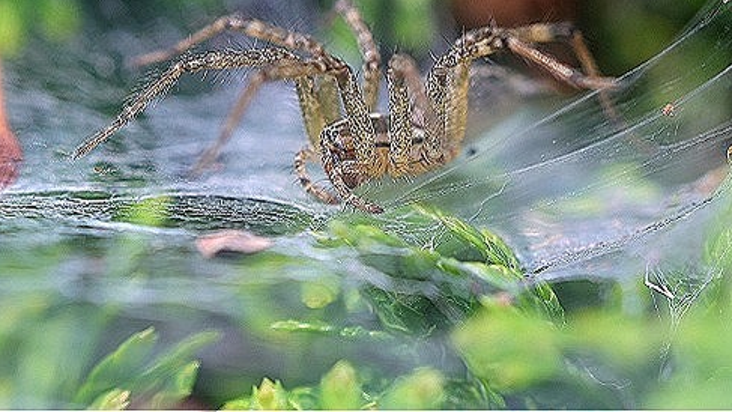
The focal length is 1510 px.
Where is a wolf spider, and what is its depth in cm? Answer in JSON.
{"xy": [347, 103], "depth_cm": 9.1}
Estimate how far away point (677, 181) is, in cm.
8.4
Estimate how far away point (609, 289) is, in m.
0.078
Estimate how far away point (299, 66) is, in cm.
9.1
